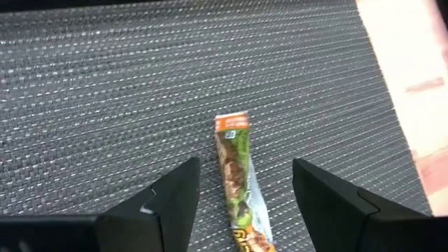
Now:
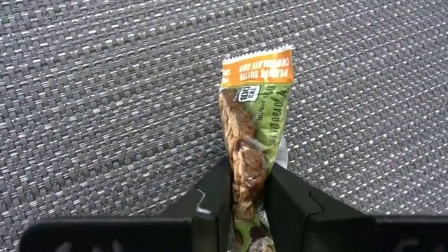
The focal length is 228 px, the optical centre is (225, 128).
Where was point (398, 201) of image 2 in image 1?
hidden
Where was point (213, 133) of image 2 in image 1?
[215, 160]
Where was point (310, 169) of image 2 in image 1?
[269, 185]
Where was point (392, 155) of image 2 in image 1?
hidden
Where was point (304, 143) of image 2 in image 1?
[267, 169]
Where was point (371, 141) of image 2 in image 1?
hidden
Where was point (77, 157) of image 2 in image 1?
[138, 170]
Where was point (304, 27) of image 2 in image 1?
[269, 102]
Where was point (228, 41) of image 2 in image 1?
[226, 108]
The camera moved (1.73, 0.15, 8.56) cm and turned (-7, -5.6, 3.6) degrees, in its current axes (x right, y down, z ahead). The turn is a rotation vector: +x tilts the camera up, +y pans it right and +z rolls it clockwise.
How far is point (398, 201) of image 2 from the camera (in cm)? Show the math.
In image 1: hidden, so can't triangulate
Depth by eye: about 13.2 cm
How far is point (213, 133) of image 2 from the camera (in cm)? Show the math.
In image 1: (215, 160)
Lens distortion: small
Without the rotation = (215, 160) rotated by (7, 5.6, -3.6) degrees = (238, 132)
Shift in x = 238 - 213 = 25 px
Pixels from centre = 238 - 225 = 13 px
Depth = (focal length * move right - pixels from centre * move ahead) / shift = (228 * 1.73 - 13 * 8.56) / 25 = (394.44 - 111.28) / 25 = 283.16 / 25 = 11.3 cm
